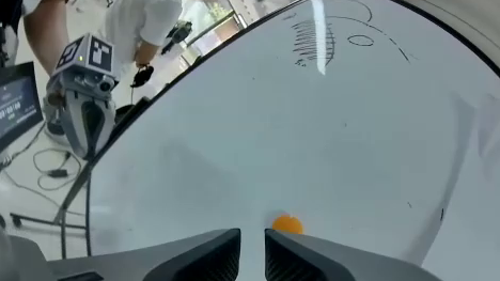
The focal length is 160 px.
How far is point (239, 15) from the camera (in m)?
3.770
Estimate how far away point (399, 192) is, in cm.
12.7
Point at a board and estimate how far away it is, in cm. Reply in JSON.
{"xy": [341, 131], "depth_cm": 17.1}
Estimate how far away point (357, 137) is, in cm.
16.2
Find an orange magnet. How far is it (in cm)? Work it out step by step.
Location: (286, 223)
Edge pixels: (273, 221), (303, 225)
Span in the image = √((303 − 273)² + (225 − 221)²) = 30 px
Actual span ≈ 3.1 cm
Depth = focal length × actual span ÷ span in the image = 160 × 3.1 ÷ 30 = 16.5 cm
